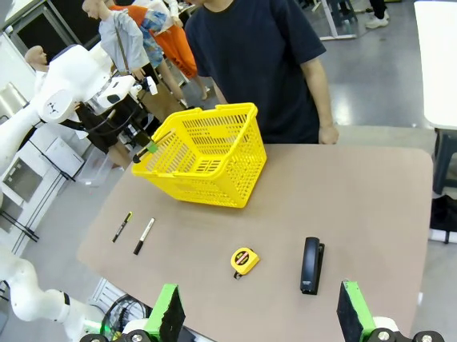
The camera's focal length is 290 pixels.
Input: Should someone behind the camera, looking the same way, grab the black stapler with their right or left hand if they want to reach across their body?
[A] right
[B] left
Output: B
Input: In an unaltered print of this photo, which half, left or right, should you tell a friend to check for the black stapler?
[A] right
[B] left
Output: A
